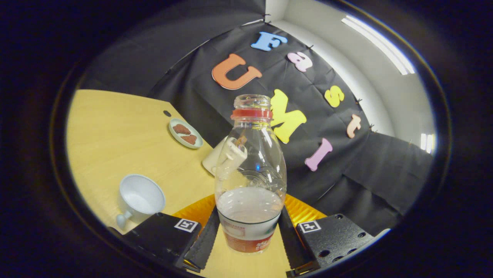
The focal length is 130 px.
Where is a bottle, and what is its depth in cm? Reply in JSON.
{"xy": [250, 166], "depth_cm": 8.2}
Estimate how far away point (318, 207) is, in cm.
88.3
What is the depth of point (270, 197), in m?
0.082
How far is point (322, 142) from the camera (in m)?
0.910
